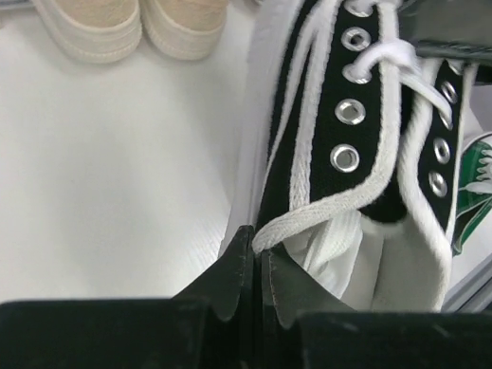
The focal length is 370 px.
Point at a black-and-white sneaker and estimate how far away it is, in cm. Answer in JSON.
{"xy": [349, 161], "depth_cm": 11.6}
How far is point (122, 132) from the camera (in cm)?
36.8
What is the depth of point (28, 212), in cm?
32.2
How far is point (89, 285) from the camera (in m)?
0.33
